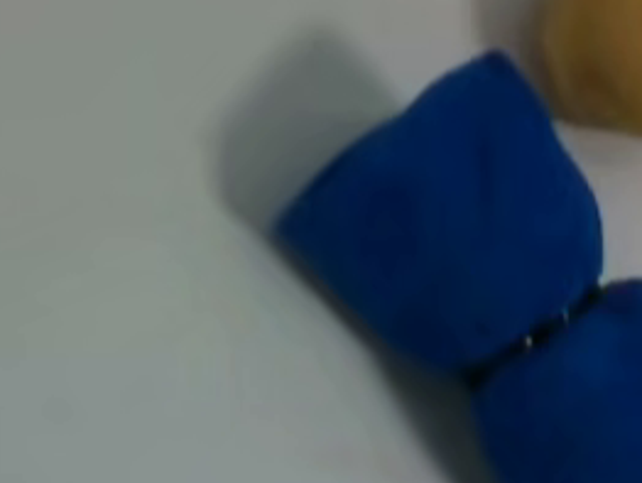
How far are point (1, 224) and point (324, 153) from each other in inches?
3.89

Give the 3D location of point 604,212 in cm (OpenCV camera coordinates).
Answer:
(8.6, -0.9, 47.0)

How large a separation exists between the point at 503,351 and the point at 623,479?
0.146 feet

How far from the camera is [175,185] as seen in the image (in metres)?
0.426

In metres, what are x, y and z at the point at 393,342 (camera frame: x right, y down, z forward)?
(0.020, 0.028, 0.419)

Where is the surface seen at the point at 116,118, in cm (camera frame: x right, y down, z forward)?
(-5.8, -3.5, 42.4)

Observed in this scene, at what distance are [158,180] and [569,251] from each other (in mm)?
116

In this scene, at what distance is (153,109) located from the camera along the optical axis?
16.88 inches

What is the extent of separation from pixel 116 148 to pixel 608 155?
155 millimetres

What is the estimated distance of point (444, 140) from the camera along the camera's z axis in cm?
38.1

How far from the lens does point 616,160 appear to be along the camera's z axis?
1.559 feet

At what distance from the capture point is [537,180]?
38.8 centimetres

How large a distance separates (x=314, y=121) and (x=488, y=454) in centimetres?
11.0

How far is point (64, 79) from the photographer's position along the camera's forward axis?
0.422 m

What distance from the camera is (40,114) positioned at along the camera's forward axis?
417 millimetres

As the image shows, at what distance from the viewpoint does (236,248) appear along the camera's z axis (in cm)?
42.8

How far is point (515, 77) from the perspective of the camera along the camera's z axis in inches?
15.61
